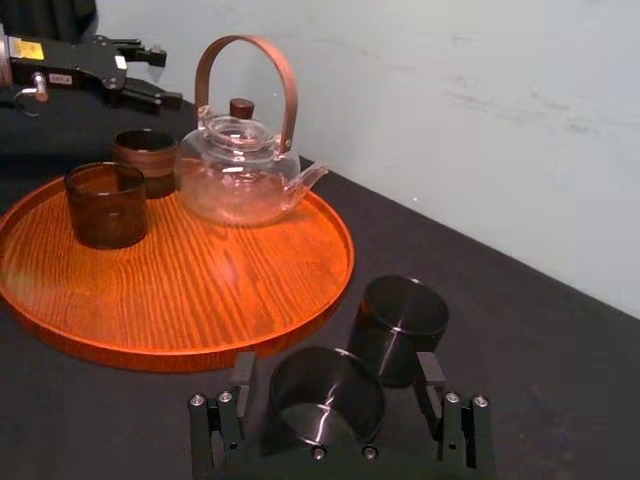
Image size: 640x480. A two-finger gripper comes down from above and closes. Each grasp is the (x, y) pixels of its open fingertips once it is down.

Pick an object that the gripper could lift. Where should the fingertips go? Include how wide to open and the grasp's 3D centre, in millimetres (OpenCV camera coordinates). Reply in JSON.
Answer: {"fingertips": [[54, 209], [157, 203]], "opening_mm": 87, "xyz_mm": [-202, -38, 371]}

